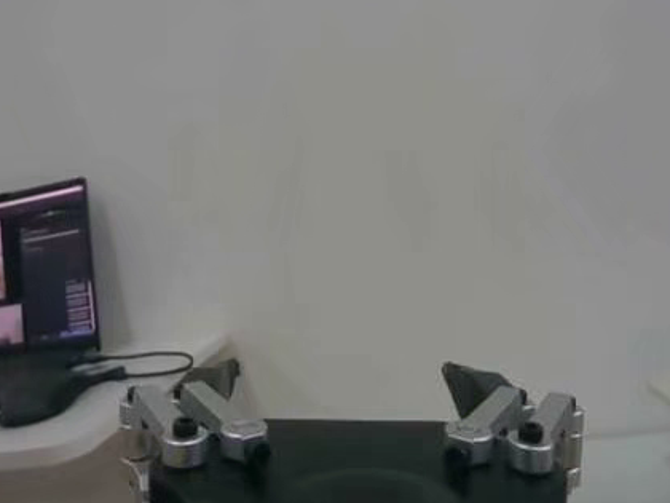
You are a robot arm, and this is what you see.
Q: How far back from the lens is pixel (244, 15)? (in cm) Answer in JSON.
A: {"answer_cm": 71.9}
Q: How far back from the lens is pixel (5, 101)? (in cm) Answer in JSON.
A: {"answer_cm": 79.0}
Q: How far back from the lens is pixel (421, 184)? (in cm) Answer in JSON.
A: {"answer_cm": 69.6}
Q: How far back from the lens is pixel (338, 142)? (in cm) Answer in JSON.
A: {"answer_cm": 71.0}
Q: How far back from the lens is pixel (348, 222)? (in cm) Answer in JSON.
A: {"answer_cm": 71.6}
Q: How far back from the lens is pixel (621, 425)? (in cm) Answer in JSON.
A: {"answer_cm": 67.1}
